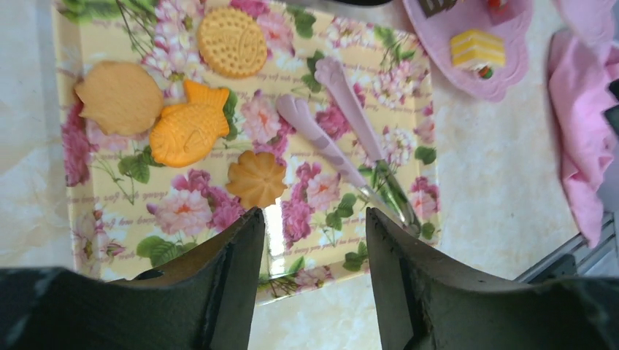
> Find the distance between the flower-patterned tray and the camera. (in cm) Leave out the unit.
28.8
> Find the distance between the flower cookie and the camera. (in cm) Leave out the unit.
21.8
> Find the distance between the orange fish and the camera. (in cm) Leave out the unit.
18.9
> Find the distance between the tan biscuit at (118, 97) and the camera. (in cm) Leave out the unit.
17.3
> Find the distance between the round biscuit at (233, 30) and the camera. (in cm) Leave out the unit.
21.3
